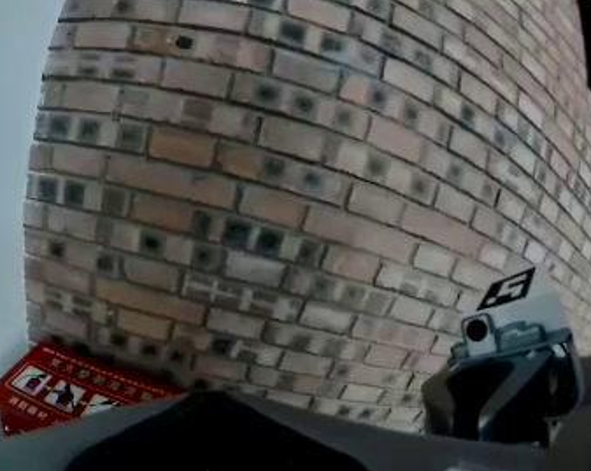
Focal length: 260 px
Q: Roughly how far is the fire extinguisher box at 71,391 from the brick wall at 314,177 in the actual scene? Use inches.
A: 23.9
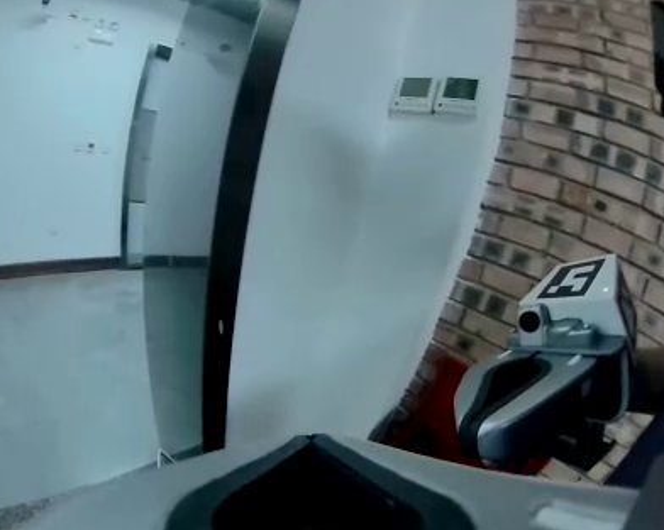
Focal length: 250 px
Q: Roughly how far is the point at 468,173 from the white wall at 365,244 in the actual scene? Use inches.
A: 11.4
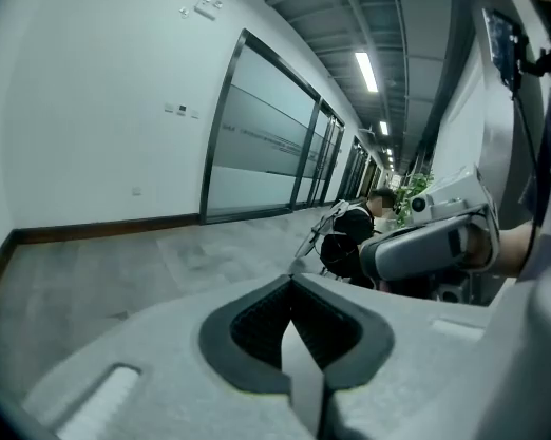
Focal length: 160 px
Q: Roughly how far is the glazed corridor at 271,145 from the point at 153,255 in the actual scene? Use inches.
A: 84.0
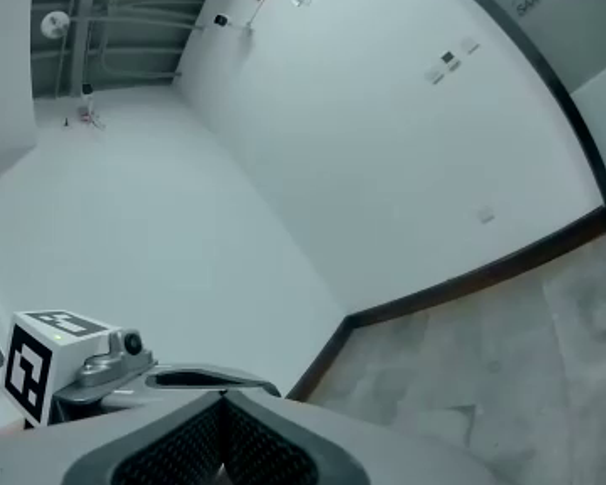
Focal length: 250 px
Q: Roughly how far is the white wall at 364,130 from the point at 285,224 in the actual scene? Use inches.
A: 41.9
